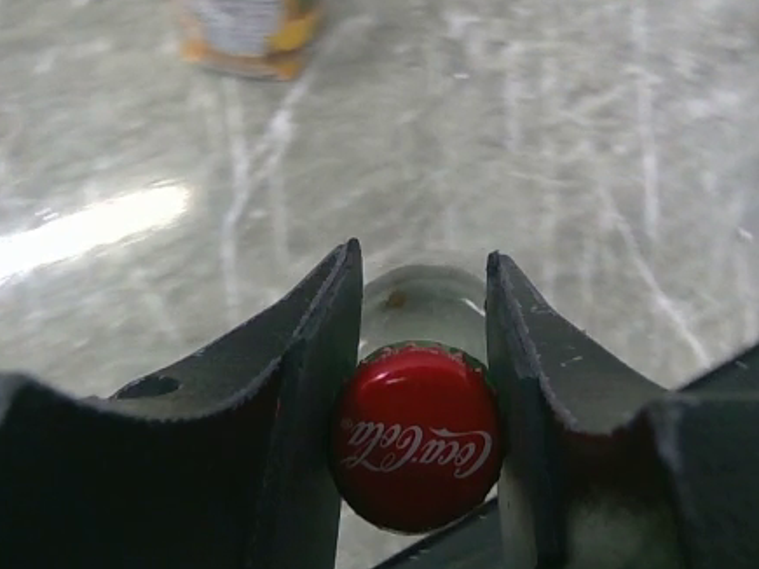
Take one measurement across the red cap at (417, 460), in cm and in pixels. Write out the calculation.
True span ~ 2.8 cm
Edge pixels: (417, 342), (417, 533)
Span in pixels = 533 - 342 = 191 px
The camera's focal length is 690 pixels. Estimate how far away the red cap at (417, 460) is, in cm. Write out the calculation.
Depth = focal length * true span / span in pixels = 690 * 2.8 / 191 = 10.1 cm
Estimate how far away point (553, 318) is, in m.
0.103
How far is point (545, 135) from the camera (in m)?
0.468
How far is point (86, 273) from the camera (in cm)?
37.0
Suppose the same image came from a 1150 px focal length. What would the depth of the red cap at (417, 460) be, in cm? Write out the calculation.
Depth = focal length * true span / span in pixels = 1150 * 2.8 / 191 = 16.9 cm
